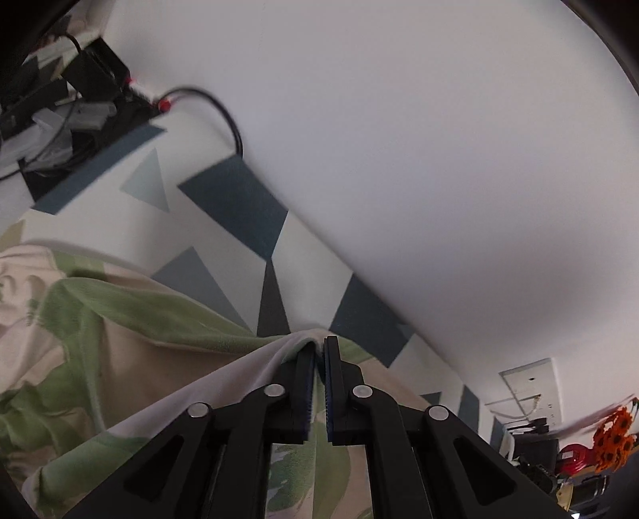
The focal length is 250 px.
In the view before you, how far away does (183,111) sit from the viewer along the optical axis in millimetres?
193

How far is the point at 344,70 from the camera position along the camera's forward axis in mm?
131

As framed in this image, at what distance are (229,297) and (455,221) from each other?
0.606ft

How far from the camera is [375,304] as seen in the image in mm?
251

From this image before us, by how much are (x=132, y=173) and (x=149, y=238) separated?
0.202 ft

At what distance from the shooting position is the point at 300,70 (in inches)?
5.53

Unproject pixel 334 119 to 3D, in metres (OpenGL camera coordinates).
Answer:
(0.011, 0.118, -0.161)

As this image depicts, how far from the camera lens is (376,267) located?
24.0 centimetres

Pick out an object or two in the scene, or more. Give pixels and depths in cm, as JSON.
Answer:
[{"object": "white wall", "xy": [399, 139], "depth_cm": 15.2}]

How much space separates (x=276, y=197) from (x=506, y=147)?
0.682ft

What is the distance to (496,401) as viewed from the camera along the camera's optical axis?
0.941ft

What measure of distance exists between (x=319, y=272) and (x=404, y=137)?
0.138m

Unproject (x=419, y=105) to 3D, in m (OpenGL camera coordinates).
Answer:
(0.068, 0.114, -0.129)

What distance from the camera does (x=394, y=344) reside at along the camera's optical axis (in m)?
0.245

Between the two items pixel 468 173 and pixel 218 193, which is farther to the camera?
pixel 218 193

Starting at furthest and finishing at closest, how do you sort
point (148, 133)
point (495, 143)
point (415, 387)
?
point (415, 387), point (148, 133), point (495, 143)

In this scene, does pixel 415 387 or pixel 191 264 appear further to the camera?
pixel 415 387

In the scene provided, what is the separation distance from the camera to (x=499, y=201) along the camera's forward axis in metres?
0.143
